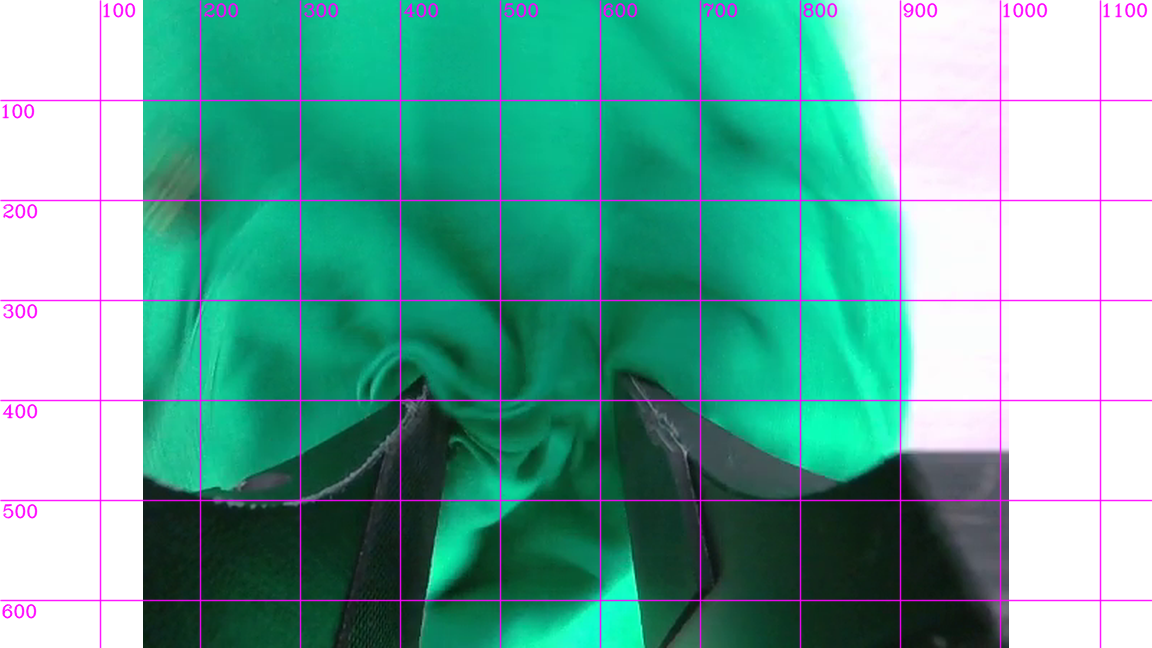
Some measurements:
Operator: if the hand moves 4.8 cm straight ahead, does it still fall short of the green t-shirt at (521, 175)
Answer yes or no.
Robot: No
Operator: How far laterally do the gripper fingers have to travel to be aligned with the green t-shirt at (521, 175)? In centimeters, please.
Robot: Left 0.3 cm
